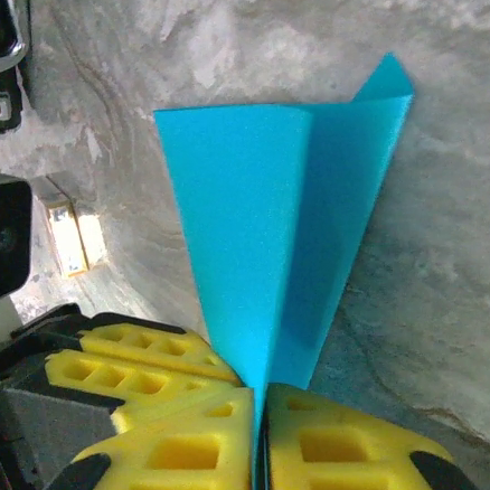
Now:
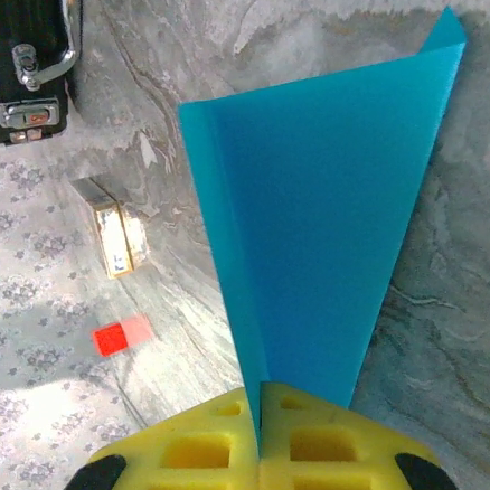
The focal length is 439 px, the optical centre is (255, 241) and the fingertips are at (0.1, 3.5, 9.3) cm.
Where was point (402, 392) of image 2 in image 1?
[322, 382]
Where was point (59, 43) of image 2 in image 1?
[7, 34]
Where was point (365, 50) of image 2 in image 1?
[271, 33]
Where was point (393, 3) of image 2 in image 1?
out of view
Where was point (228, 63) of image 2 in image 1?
[157, 51]
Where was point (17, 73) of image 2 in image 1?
out of view
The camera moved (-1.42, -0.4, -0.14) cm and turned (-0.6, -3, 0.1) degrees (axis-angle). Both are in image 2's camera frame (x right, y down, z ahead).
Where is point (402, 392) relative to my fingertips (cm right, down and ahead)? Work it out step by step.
In image 1: (322, 382)
Lens distortion: small
With the camera's turn undone = (322, 382) rotated by (0.6, 3, -0.1) degrees = (346, 378)
Parallax in x = 346 - 402 = -56 px
Pixels from centre = 346 - 255 = 91 px
Depth = (focal length * move right - pixels from centre * move ahead) / parallax = (439 * (-1.42) - 91 * (-0.14)) / (-56) = (-623.38 - (-12.74)) / (-56) = -610.64 / (-56) = 10.9 cm
Right of the camera = (x - centre x) * depth / focal length = (402 - 255) * 10.9 / 439 = 3.6 cm
Down from the camera = (y - centre y) * depth / focal length = (392 - 241) * 10.9 / 439 = 3.7 cm
Offset = (right, down, depth) - fingertips = (3.6, 3.7, 10.9) - (0.1, 3.5, 9.3) = (3.5, 0.2, 1.6) cm
Is that point where the fingertips would close? maybe
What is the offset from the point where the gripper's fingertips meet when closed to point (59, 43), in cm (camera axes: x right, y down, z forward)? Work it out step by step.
In image 1: (7, 34)
Lens distortion: small
With the camera's turn undone = (7, 34) rotated by (0.6, 3, -0.1) degrees = (35, 35)
Parallax in x = 35 - 59 = -24 px
Pixels from centre = 35 - 255 = -220 px
Depth = (focal length * move right - pixels from centre * move ahead) / parallax = (439 * (-1.42) - (-220) * (-0.14)) / (-24) = (-623.38 - 30.8) / (-24) = -654.18 / (-24) = 27.3 cm
Right of the camera ≈ -12.3 cm
Down from the camera ≈ -12.4 cm
Offset = (right, down, depth) - fingertips = (-12.3, -12.4, 27.3) - (0.1, 3.5, 9.3) = (-12.4, -15.9, 18.0) cm
Is that point where the fingertips would close? no
